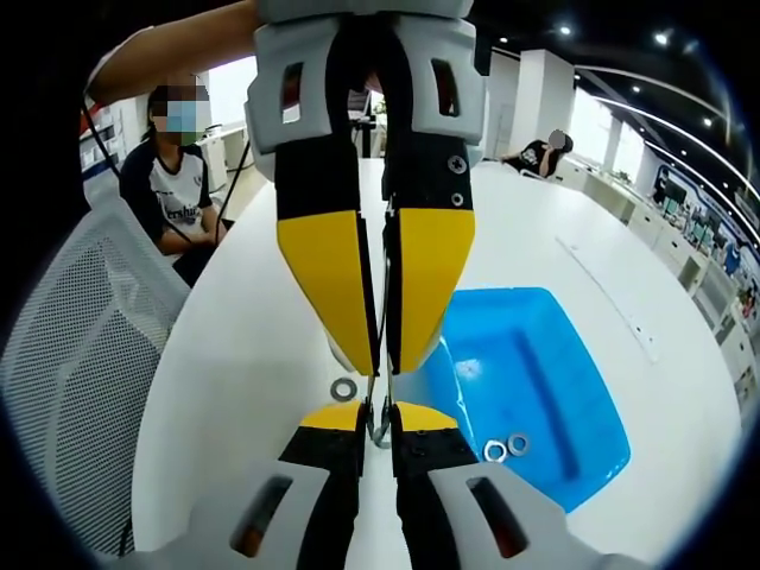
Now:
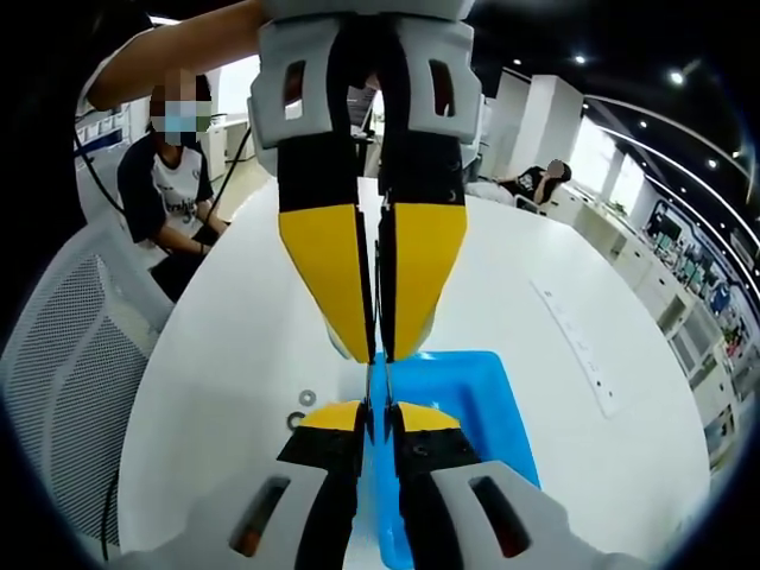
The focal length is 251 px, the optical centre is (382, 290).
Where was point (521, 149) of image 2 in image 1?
[520, 125]
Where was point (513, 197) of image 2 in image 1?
[519, 173]
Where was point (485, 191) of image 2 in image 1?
[490, 169]
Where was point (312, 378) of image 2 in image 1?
hidden
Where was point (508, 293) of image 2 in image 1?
[538, 248]
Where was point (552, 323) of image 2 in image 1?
[584, 274]
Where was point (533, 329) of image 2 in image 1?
[568, 279]
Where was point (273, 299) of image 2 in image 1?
hidden
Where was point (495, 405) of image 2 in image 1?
[556, 343]
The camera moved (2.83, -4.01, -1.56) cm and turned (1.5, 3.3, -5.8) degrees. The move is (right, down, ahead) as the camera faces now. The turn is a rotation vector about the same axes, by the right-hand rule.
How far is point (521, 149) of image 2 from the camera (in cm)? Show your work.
Same point in image 1: (520, 125)
Lens distortion: too large to triangulate
Depth: about 325.9 cm
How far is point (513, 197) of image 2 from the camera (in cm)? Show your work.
Same point in image 1: (519, 173)
Lens distortion: too large to triangulate
Depth: about 186.9 cm
